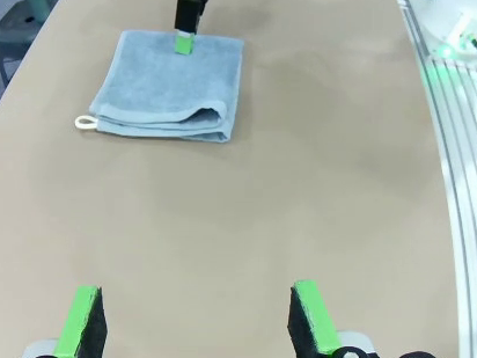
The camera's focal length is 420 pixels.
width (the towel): 0.18 m
